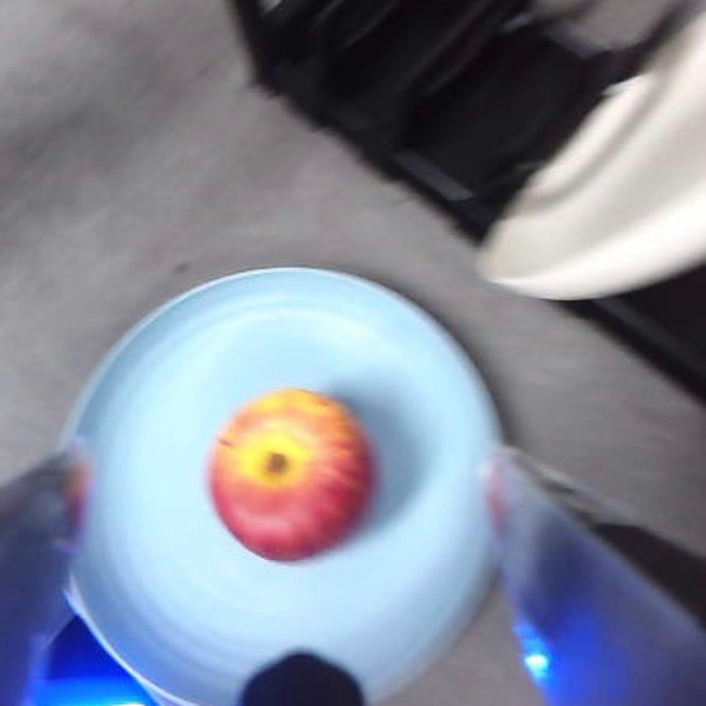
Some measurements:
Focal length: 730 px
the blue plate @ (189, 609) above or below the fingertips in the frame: below
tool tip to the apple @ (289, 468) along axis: 127 millimeters
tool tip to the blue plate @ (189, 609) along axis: 147 millimeters
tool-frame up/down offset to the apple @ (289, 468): 82 millimeters down
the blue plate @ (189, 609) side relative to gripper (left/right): left
